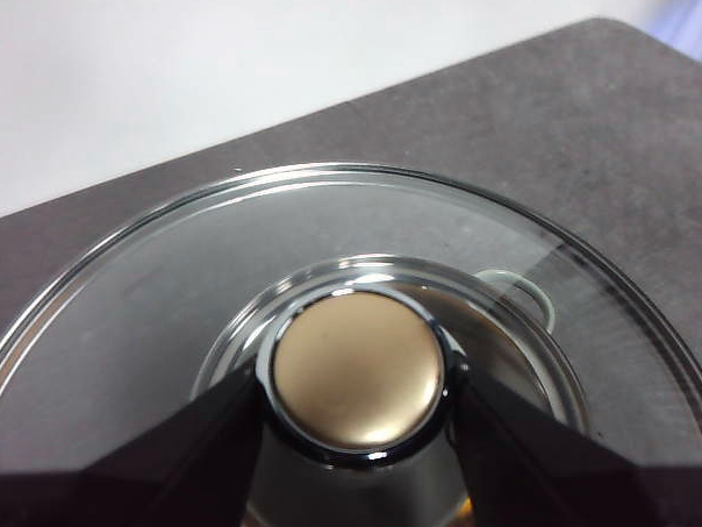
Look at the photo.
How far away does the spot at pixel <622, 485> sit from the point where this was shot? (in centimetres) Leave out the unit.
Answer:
6.1
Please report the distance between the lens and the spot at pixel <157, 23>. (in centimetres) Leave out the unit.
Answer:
53.2
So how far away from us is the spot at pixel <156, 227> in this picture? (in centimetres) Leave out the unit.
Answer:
18.5
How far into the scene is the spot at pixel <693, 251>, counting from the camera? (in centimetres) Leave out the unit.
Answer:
58.7
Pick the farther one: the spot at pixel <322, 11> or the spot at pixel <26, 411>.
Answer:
spot at pixel <322, 11>
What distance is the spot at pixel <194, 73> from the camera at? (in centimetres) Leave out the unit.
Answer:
59.3
